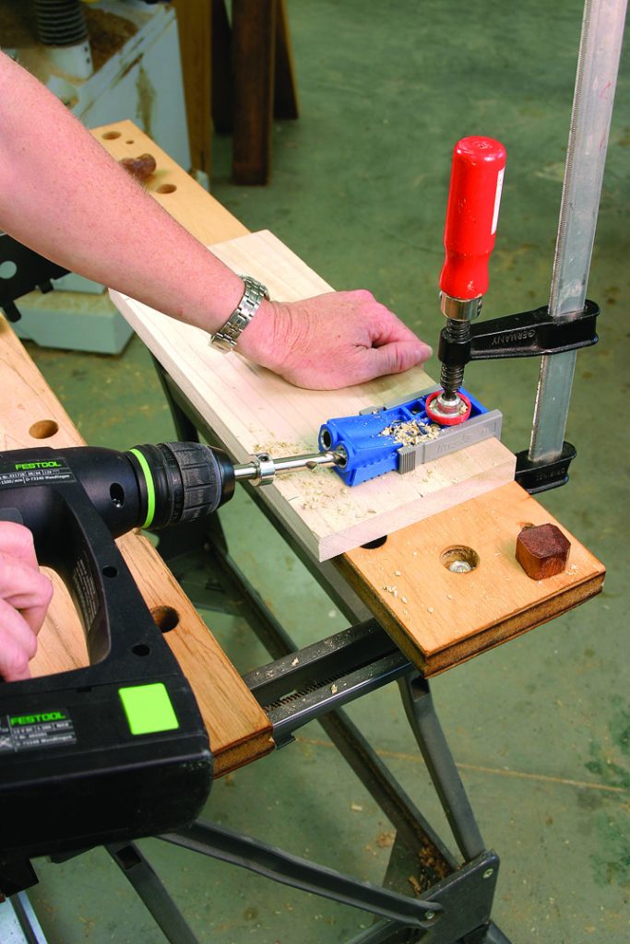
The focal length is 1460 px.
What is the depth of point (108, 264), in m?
1.17
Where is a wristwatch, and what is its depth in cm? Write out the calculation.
Pixel: (240, 315)
Opposite edges: (219, 349), (261, 282)
Apparent size = √((261 - 219)² + (349 - 282)²) = 79 px
Physical size ≈ 6.6 cm
Distance = focal length · physical size / apparent size = 1460 · 6.6 / 79 = 122.0 cm
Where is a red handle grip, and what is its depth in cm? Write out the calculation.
Pixel: (472, 217)
Opposite edges: (461, 298), (481, 139)
Apparent size = √((481 - 461)² + (298 - 139)²) = 160 px
Physical size ≈ 11.0 cm
Distance = focal length · physical size / apparent size = 1460 · 11.0 / 160 = 100.4 cm
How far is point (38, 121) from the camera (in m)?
1.13
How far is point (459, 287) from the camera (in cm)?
104.6
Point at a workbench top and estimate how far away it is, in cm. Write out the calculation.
Pixel: (369, 507)
Opposite edges: (97, 129), (513, 635)
Apparent size = √((513 - 97)² + (635 - 129)²) = 655 px
Physical size ≈ 50.3 cm
Distance = focal length · physical size / apparent size = 1460 · 50.3 / 655 = 112.1 cm
